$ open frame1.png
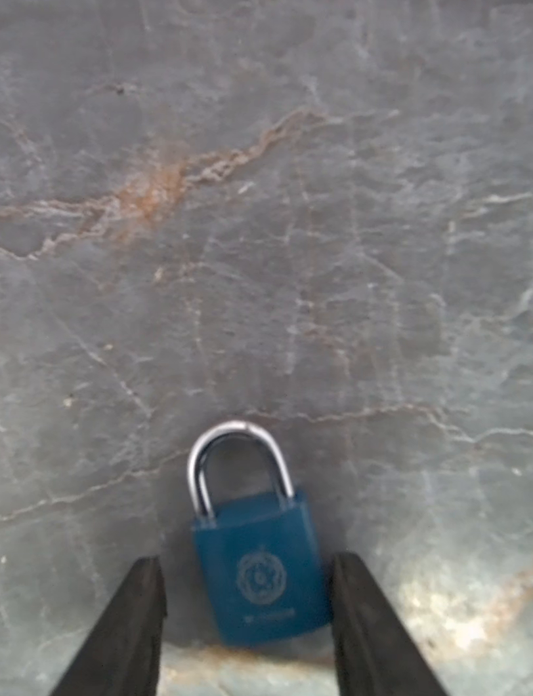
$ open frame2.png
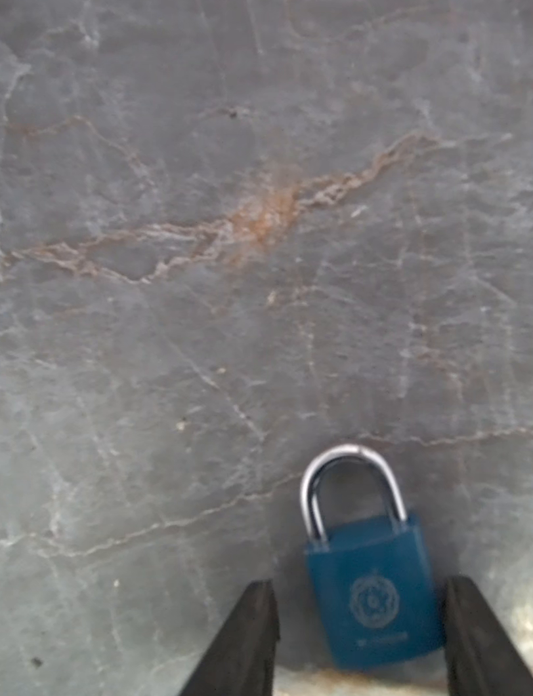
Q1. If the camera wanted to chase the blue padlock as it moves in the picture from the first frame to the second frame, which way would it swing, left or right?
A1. right

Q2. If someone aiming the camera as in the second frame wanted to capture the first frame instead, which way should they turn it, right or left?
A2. right

